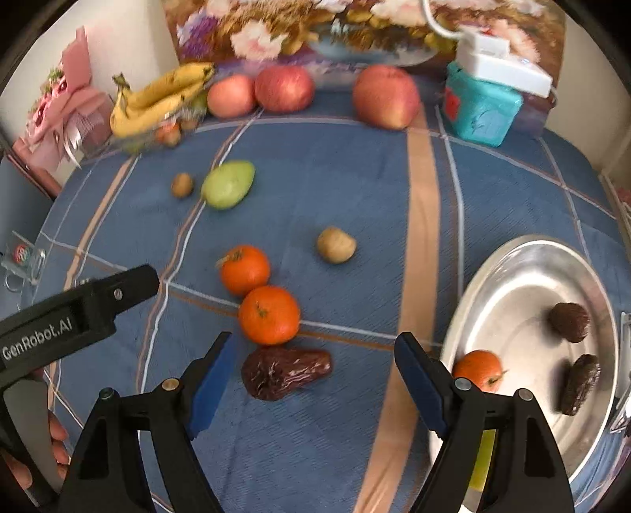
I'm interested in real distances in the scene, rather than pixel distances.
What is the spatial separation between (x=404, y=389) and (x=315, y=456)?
76mm

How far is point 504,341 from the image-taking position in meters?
0.137

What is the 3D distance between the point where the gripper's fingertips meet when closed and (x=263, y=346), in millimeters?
38

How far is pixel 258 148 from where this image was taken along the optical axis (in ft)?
0.771

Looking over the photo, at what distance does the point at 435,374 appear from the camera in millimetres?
77

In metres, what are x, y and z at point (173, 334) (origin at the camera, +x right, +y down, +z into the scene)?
(-0.118, 0.053, 0.172)

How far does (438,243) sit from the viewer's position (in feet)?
0.551

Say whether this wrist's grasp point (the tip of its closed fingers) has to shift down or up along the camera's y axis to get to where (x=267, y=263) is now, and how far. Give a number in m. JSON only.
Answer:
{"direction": "up", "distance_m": 0.041}

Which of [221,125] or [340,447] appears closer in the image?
[340,447]

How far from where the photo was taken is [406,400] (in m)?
0.135

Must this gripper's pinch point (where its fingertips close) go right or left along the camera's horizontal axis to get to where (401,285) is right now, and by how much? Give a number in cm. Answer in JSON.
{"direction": "right", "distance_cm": 6.1}

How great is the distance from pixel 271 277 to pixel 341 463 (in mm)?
145

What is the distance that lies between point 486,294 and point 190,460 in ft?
0.603

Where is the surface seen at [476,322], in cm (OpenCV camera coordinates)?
(11.5, 3.7, 14.1)

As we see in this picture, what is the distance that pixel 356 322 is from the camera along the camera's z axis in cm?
16.0

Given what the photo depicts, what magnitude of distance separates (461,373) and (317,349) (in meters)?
0.092

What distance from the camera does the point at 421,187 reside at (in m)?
0.186

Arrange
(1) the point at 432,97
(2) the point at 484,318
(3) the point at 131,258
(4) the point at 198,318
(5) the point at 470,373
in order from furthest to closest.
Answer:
(1) the point at 432,97 → (3) the point at 131,258 → (4) the point at 198,318 → (2) the point at 484,318 → (5) the point at 470,373

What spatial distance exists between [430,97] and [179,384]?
0.389 meters

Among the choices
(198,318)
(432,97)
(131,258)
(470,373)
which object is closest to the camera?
(470,373)

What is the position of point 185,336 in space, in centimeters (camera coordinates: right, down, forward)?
(-10.4, 5.3, 17.1)

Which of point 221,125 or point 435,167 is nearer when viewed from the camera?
point 435,167

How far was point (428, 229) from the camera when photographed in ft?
0.566

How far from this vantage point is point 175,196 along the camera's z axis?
224 millimetres

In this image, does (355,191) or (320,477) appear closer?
(320,477)

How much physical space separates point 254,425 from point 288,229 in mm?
152

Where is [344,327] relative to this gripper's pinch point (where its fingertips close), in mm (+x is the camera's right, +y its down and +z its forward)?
(19, 2, 30)
